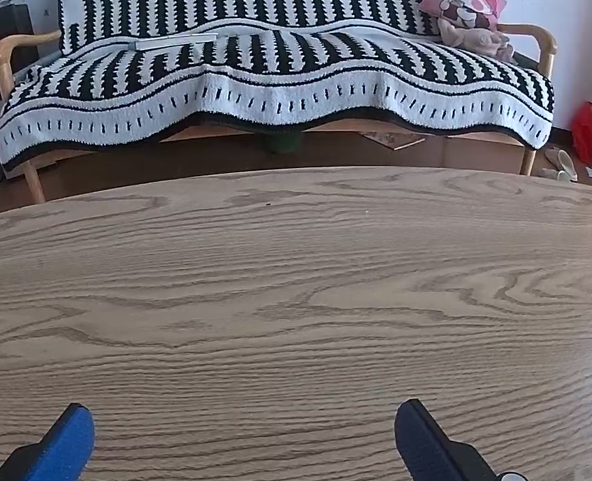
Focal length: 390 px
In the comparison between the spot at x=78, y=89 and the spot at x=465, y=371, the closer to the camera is the spot at x=465, y=371.
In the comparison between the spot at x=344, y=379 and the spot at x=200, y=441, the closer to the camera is the spot at x=200, y=441.
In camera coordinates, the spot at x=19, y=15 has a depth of 106 cm.
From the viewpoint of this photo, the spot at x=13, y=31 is 106 cm away.
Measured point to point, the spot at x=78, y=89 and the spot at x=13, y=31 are 75 cm apart.
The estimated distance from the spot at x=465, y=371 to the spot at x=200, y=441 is 18 cm.
